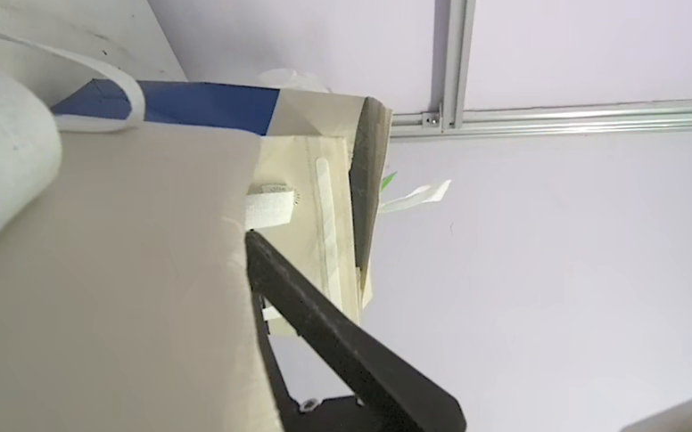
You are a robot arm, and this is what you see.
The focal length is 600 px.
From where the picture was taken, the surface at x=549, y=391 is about 31.7 inches away.
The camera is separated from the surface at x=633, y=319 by 32.8 inches.
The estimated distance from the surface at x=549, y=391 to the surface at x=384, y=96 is 18.2 inches.
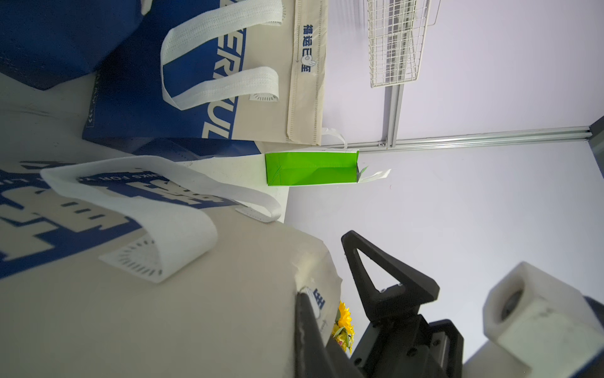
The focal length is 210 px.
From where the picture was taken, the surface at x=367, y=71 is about 23.5 inches away.
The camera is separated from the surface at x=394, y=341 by 6.3 inches.
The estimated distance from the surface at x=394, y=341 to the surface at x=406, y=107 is 27.2 inches.
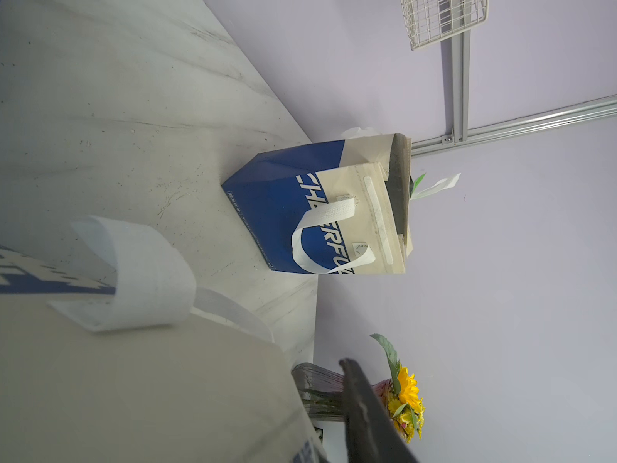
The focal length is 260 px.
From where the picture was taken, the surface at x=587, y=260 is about 21.2 inches away.
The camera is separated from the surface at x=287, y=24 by 19.2 inches.
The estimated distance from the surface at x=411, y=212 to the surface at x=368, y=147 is 17.4 inches.
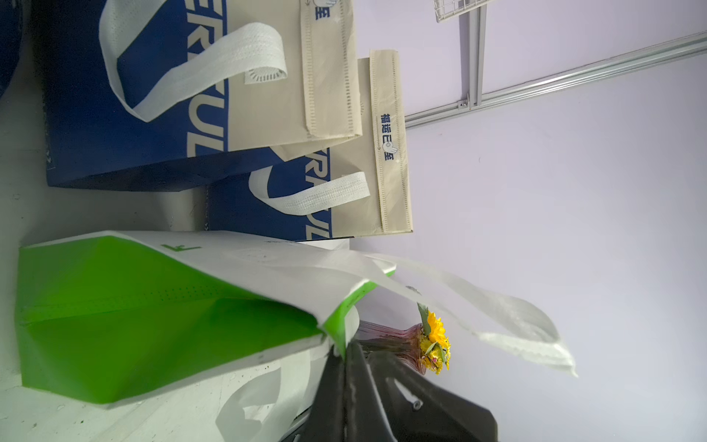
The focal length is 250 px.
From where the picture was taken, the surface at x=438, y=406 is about 5.6 inches away.
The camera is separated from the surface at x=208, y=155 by 6.7 inches.
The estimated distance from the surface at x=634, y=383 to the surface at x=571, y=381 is 4.1 inches.
